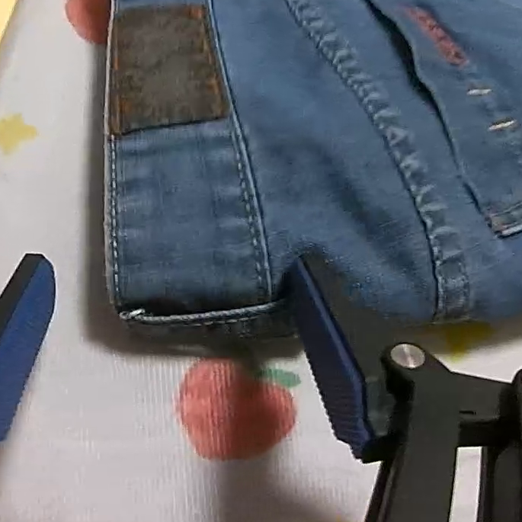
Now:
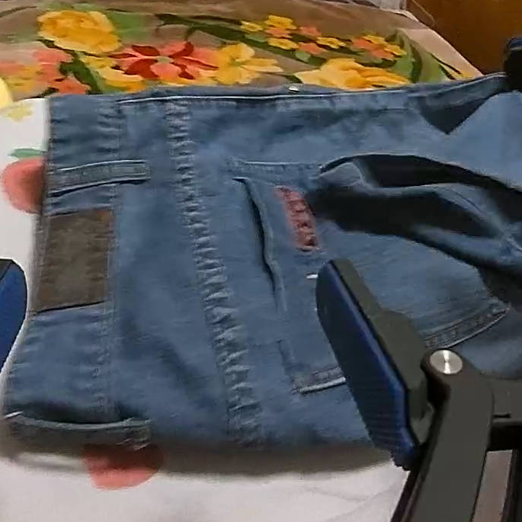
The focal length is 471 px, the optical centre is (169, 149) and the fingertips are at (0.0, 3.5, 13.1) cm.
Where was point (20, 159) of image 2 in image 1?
out of view
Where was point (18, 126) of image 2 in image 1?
out of view
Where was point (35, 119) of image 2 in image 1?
out of view
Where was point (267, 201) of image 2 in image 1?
[397, 15]
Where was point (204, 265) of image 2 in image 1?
[354, 81]
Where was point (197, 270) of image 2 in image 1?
[348, 86]
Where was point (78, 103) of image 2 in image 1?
out of view
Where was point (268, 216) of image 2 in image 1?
[406, 28]
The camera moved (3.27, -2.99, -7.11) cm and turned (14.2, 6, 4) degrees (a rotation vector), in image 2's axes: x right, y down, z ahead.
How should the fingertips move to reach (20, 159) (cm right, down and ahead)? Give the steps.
Same point in image 1: out of view, so can't triangulate
Estimated depth: about 32.7 cm
Right of the camera: about -10.7 cm
Down from the camera: about 0.8 cm
From the fingertips = (right, down, depth) - fingertips = (-10.7, 0.8, 32.7) - (0.0, 3.5, 13.1) = (-10.7, -2.7, 19.6) cm
Would closing now pinch that exact spot? no
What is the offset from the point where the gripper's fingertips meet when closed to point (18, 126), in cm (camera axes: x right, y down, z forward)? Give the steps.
Same point in image 1: out of view, so can't triangulate
Estimated depth: about 35.9 cm
Right of the camera: about -11.9 cm
Down from the camera: about -1.8 cm
From the fingertips = (right, down, depth) - fingertips = (-11.9, -1.8, 35.9) - (0.0, 3.5, 13.1) = (-11.9, -5.3, 22.8) cm
Would closing now pinch that exact spot? no
